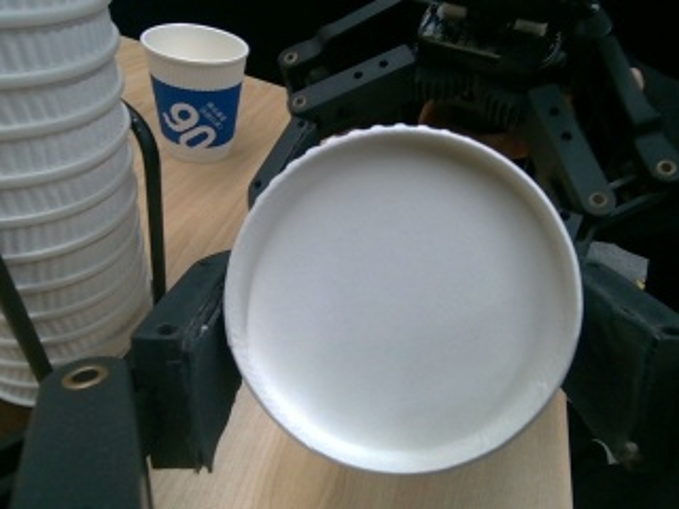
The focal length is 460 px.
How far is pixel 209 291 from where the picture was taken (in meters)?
0.081

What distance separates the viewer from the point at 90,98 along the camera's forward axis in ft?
0.460

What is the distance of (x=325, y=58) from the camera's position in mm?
173

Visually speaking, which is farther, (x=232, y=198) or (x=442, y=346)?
(x=232, y=198)

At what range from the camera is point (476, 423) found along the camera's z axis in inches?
3.03

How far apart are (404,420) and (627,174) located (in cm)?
11.4

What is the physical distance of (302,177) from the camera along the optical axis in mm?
77

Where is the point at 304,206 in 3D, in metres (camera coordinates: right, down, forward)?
(-0.006, -0.008, 0.079)

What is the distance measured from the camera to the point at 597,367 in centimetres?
7.5

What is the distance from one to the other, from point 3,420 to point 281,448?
4.81 inches

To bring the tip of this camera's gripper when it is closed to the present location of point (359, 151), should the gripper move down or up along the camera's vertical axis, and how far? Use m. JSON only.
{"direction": "up", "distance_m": 0.024}

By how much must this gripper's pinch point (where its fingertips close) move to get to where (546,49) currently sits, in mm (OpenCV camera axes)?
(60, -77, 42)

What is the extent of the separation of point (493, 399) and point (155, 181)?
164 mm

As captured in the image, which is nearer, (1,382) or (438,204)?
(438,204)

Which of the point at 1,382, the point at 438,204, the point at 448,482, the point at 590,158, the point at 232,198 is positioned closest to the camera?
the point at 438,204

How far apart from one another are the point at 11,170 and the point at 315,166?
0.107 meters

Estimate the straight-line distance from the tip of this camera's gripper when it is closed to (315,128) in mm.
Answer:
73

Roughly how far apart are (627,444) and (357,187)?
5.7 centimetres

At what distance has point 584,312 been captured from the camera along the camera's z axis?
7.7 cm

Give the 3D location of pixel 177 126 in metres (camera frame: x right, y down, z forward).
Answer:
(-0.129, -0.102, 0.367)

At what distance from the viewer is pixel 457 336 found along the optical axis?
0.077 meters

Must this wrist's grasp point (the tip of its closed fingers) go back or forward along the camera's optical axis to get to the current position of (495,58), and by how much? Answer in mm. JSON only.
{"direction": "forward", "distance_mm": 41}

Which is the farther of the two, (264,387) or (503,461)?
(503,461)

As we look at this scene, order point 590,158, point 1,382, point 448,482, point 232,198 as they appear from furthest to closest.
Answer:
point 232,198 > point 448,482 > point 1,382 > point 590,158

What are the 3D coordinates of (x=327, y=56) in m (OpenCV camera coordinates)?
(-0.004, -0.074, 0.172)

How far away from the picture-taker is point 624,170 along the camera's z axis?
0.470 feet
